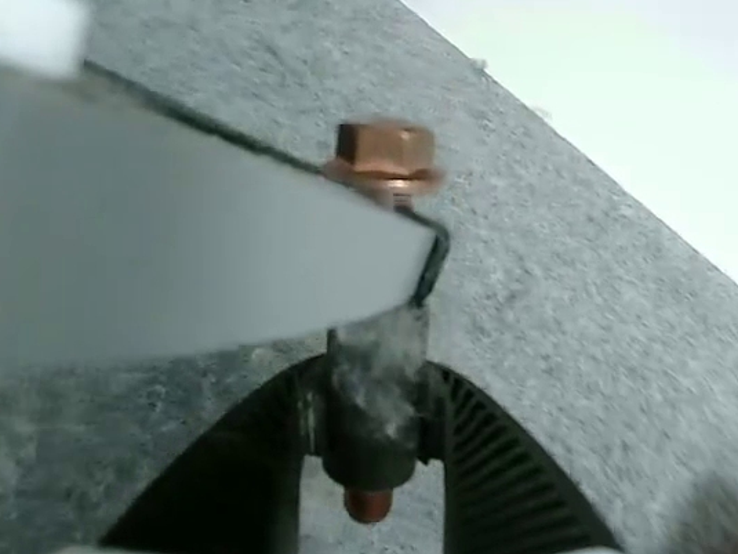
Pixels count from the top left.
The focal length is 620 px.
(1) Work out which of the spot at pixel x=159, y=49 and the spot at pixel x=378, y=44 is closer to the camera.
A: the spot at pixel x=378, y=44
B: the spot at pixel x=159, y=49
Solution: B
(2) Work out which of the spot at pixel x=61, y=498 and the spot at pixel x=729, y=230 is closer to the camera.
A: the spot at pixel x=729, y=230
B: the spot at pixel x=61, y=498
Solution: B
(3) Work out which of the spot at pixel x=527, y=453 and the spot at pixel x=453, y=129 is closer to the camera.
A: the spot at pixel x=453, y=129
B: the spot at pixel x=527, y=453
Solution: B
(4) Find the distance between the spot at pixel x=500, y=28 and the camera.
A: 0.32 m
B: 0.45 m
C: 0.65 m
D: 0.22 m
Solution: B
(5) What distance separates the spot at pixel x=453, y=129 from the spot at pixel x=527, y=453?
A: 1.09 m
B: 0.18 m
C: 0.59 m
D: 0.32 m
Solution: D
